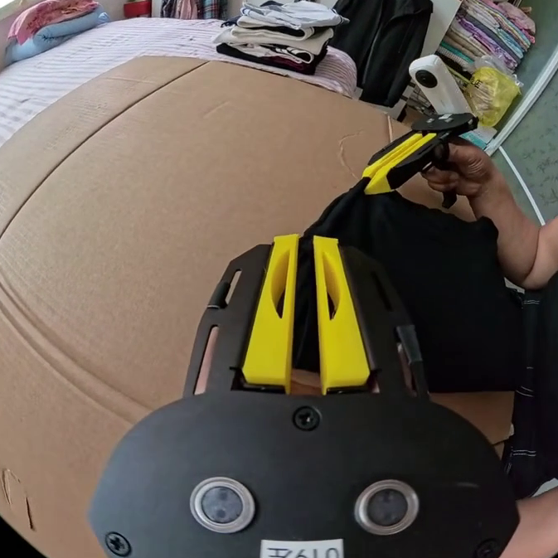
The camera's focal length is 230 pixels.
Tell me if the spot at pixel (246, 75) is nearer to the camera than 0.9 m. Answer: Yes.
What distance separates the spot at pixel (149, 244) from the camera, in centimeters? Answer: Roughly 22.6 cm.
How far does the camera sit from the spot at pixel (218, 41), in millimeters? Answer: Roughly 462 mm.
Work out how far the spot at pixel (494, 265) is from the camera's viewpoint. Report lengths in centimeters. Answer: Roughly 24.0 cm.
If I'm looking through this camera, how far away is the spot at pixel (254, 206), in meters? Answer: Roughly 0.263 m.
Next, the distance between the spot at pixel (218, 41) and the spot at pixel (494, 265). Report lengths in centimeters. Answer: Roughly 90.7 cm.
